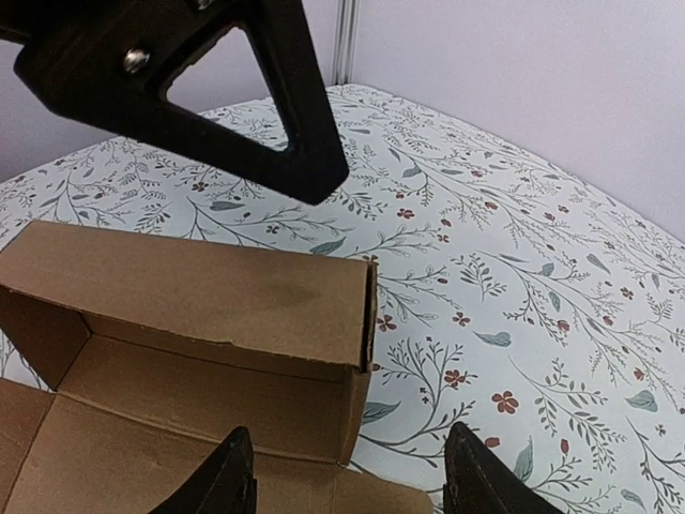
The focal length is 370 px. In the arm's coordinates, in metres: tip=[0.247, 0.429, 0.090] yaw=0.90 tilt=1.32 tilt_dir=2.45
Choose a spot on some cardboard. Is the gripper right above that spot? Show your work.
Cardboard: at (141, 406)
Spot straight below the gripper: (335, 502)
Error right in the picture ≈ -0.108 m
Error up in the picture ≈ 0.041 m
Picture right, in the arm's axes = (cos(yaw), sin(yaw)) = (cos(0.90), sin(0.90)) = (0.622, 0.783)
Picture up, in the arm's axes = (-sin(yaw), cos(yaw)) = (-0.783, 0.622)
Move = error right × picture right + error up × picture up = -0.108 × (0.622, 0.783) + 0.041 × (-0.783, 0.622) = (-0.099, -0.059) m
Target = tip + move = (0.247, 0.429) + (-0.099, -0.059) = (0.148, 0.370) m
Distance to move = √((-0.099)² + (-0.059)²) = 0.115 m
Lined up (within 0.02 m)? 0.115 ≥ 0.02, so no
